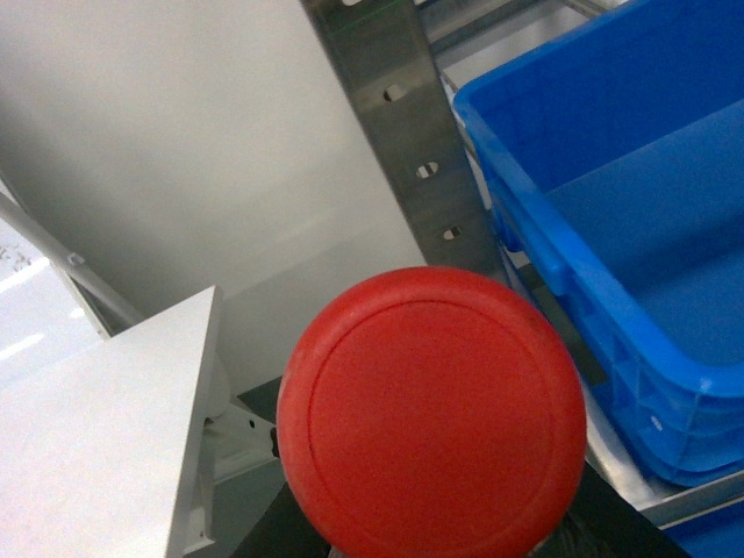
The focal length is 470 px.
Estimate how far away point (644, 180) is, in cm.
49.1
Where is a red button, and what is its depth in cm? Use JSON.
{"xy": [433, 409], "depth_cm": 6.3}
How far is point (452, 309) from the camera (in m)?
0.063
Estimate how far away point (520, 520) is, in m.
0.062
